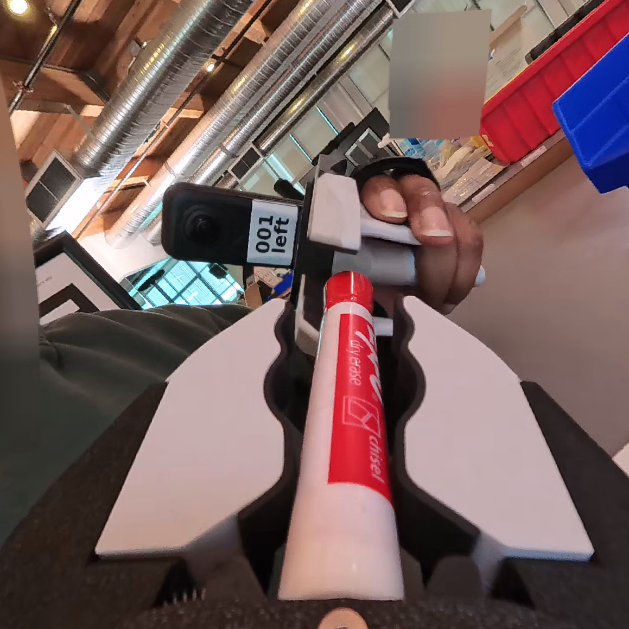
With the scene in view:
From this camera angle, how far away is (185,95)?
4747 millimetres

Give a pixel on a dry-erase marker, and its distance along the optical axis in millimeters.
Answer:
(347, 459), 75 millimeters

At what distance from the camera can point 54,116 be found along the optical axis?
13.472ft

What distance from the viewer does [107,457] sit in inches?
3.08

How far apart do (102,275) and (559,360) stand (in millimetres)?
679

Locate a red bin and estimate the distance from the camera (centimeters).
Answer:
(584, 47), 61.4 centimeters

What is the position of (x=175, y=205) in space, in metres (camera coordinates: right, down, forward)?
(-0.078, -0.061, 0.257)

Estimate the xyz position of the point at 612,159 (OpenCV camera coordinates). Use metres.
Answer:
(0.211, -0.109, 0.299)

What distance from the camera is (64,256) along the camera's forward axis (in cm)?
70.6

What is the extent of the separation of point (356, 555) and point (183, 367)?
0.06 metres

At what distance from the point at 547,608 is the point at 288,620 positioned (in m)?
0.03

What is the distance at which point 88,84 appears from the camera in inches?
160.00

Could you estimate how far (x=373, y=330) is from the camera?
125mm

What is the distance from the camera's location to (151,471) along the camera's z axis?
75 mm

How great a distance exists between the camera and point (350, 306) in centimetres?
13.0
